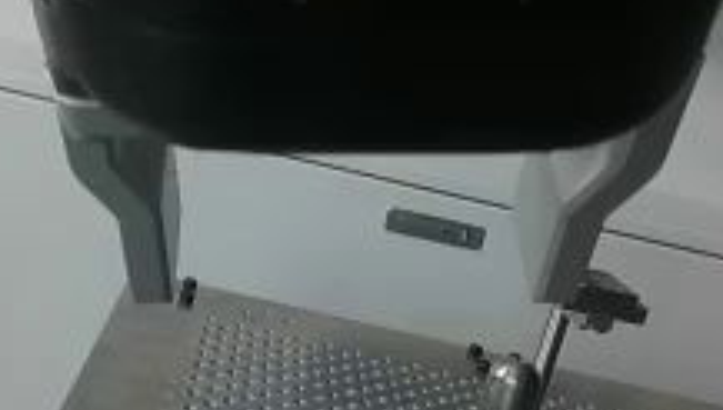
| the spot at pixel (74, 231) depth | 1182 millimetres |
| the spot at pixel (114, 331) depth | 599 millimetres |
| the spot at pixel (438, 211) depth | 1192 millimetres |
